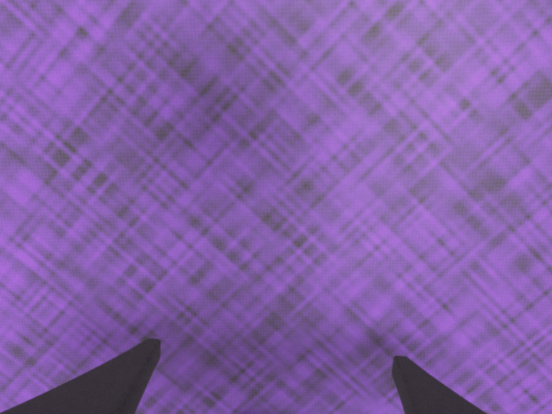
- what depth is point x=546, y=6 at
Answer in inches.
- I'd say 5.1 in.
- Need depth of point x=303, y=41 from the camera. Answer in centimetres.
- It's roughly 13.2 cm from the lens.
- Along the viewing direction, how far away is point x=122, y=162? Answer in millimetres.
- About 141 mm.
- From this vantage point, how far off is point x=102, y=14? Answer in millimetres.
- Around 131 mm.
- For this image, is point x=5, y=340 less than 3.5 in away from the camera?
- No
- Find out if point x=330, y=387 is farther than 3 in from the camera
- Yes
